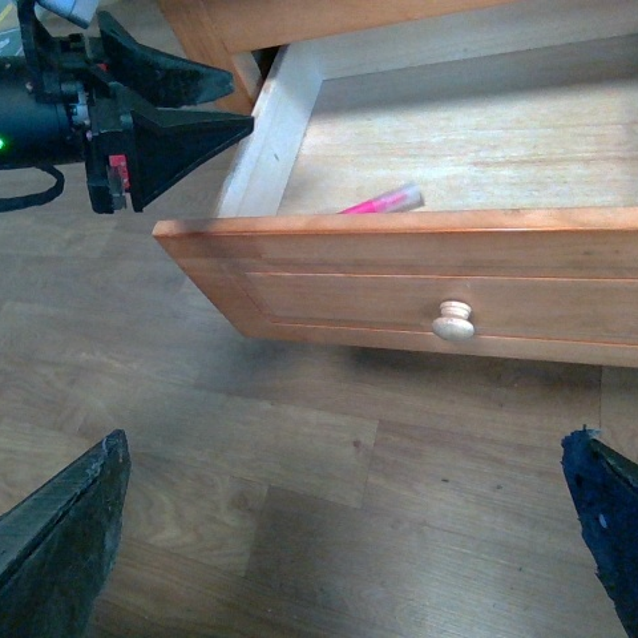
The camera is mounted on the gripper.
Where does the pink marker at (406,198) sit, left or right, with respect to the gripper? right
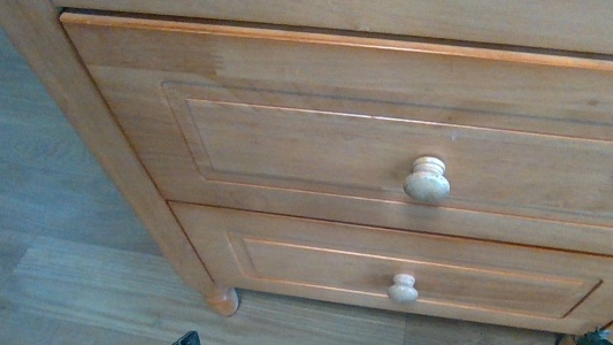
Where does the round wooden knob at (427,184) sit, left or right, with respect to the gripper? right
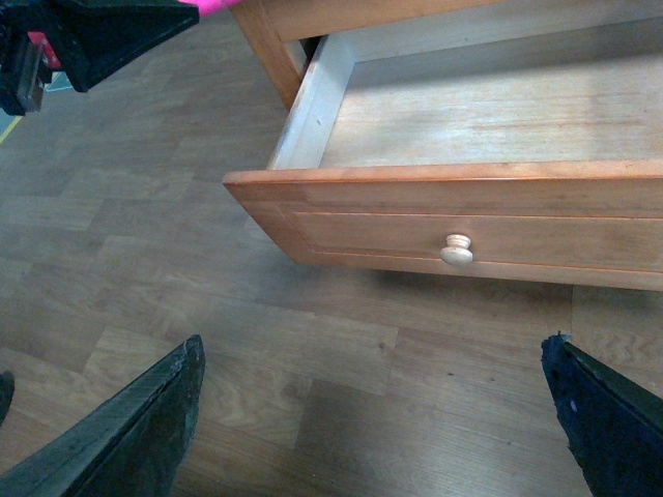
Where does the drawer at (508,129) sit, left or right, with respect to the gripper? right
